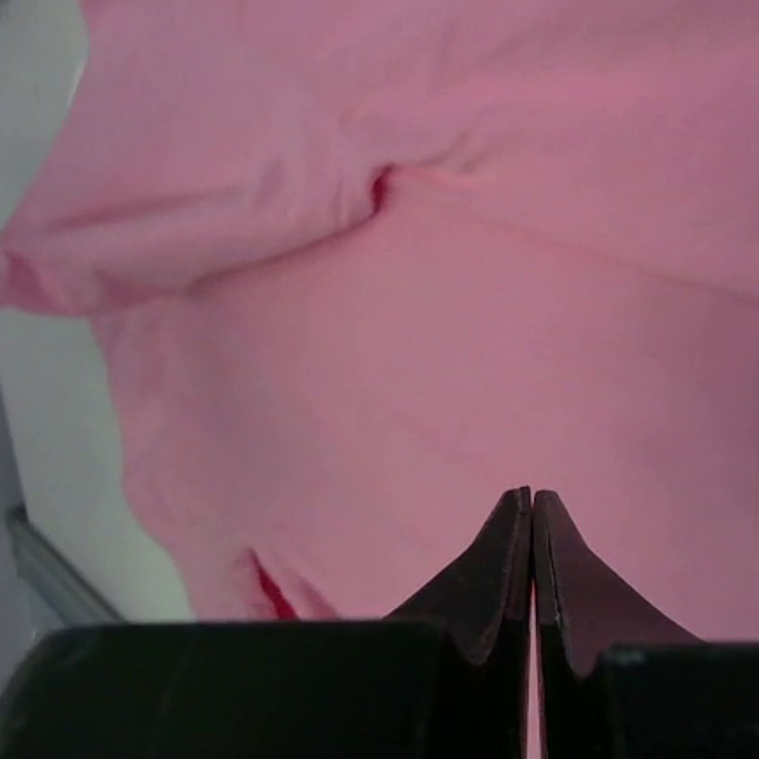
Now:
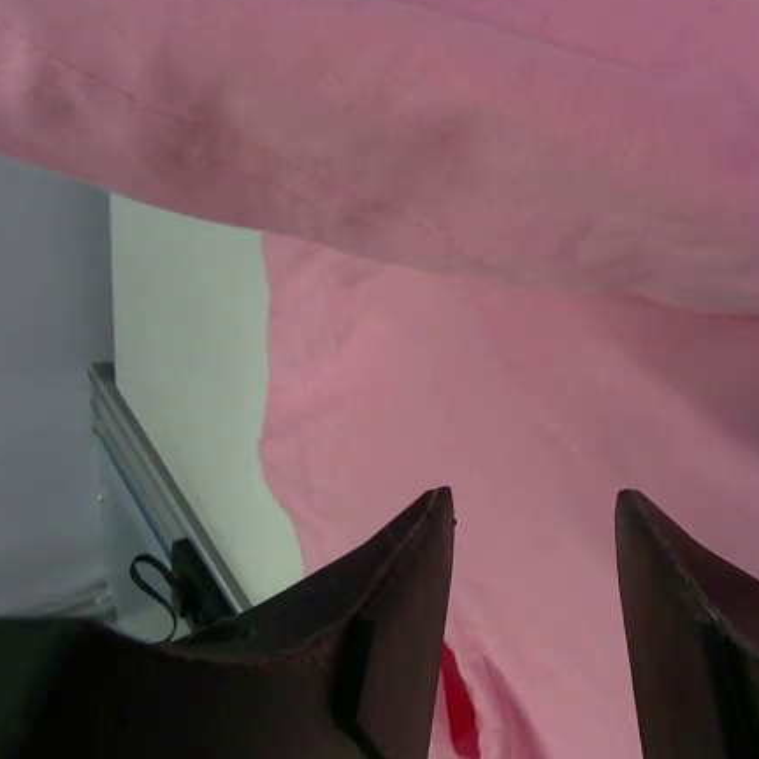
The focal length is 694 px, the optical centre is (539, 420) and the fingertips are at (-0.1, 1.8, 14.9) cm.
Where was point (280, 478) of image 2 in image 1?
[147, 514]
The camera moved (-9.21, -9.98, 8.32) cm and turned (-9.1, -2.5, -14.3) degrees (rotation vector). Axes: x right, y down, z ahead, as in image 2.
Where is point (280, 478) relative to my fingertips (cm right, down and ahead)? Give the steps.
Match in image 1: (147, 514)
Lens distortion: small
Corrected for the turn = (147, 514) rotated by (9.1, 2.5, 14.3) degrees = (188, 310)
Shift in y = 310 - 478 = -168 px
Pixels from centre = 310 - 420 = -110 px
Depth = (focal length × move down - pixels from centre × move ahead) / shift = (694 × (-9.98) - (-110) × 8.32) / (-168) = (-6926.12 - (-915.2)) / (-168) = -6010.92 / (-168) = 35.8 cm
Right of the camera = (x - centre x) × depth / focal length = (280 - 539) × 35.8 / 694 = -13.4 cm
Down from the camera = (y - centre y) × depth / focal length = (478 - 420) × 35.8 / 694 = 3.0 cm
From the fingertips = (right, down, depth) - fingertips = (-13.4, 3.0, 35.8) - (-0.1, 1.8, 14.9) = (-13.3, 1.2, 20.9) cm
If I closed now, would that point be between the fingertips? no
